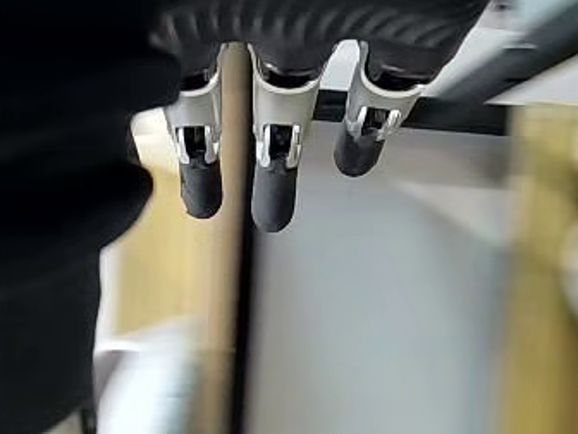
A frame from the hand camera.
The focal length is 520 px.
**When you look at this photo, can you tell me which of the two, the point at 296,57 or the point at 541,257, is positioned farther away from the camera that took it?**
The point at 541,257.

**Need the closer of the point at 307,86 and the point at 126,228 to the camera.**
The point at 126,228.

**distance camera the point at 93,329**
About 6.7 cm.

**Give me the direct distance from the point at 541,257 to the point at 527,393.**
About 12.1 cm.

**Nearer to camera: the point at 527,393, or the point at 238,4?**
The point at 238,4.

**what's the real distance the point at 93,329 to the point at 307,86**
About 8.3 cm.

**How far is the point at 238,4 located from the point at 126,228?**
About 3.2 cm.

